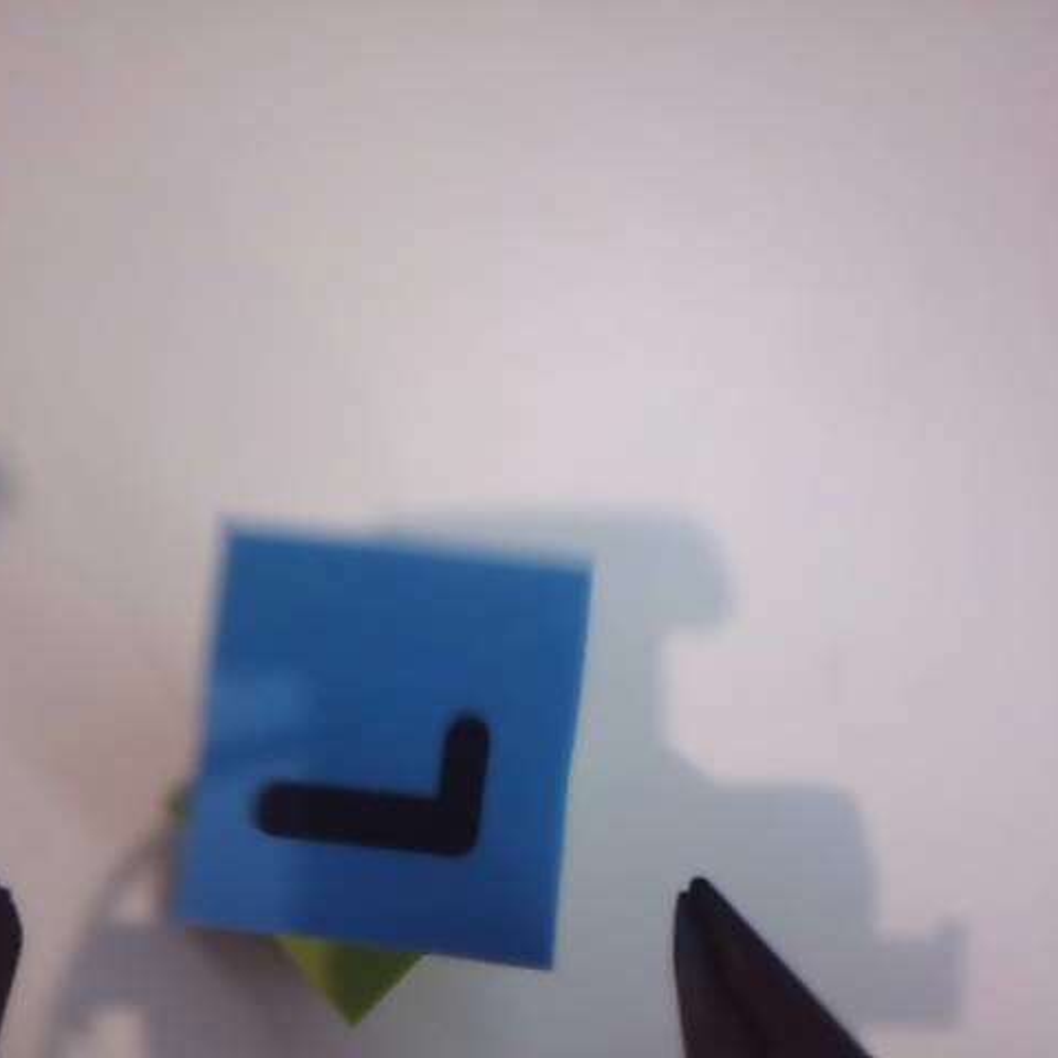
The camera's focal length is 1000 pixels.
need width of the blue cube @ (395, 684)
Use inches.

About 1.8 in.

